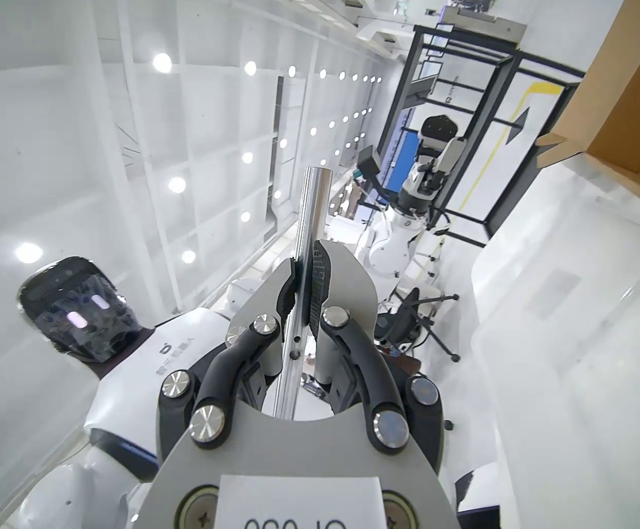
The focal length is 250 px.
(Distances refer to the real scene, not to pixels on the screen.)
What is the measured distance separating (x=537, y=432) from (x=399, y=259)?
307mm

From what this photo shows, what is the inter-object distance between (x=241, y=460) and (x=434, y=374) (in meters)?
2.480

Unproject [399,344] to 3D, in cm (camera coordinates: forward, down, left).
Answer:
(243.2, 76.8, -74.3)

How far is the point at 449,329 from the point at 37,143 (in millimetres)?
3960

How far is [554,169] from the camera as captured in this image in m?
0.422

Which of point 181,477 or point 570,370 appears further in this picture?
point 570,370

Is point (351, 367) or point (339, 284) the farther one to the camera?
point (339, 284)

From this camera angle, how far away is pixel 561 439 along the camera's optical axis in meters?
0.245

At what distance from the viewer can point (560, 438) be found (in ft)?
0.807

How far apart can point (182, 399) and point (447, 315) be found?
8.717ft

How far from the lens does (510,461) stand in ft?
0.974

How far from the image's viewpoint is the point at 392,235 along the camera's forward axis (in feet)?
1.520

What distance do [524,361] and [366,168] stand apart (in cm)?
37.0

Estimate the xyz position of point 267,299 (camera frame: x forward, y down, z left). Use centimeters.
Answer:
(10.1, 1.4, 2.2)

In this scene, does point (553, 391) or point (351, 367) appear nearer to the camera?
point (351, 367)

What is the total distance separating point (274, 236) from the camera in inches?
221.21

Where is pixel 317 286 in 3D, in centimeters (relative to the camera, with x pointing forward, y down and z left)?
(11.7, 1.0, 0.2)

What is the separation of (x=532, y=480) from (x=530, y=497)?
1.6cm

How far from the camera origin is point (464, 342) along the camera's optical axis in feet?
6.225

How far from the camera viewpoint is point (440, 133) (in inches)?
16.12

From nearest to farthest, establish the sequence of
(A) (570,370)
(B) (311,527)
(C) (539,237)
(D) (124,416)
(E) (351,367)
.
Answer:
(B) (311,527) < (E) (351,367) < (A) (570,370) < (D) (124,416) < (C) (539,237)

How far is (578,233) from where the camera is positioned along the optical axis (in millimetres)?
229

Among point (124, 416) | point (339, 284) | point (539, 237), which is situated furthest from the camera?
point (539, 237)
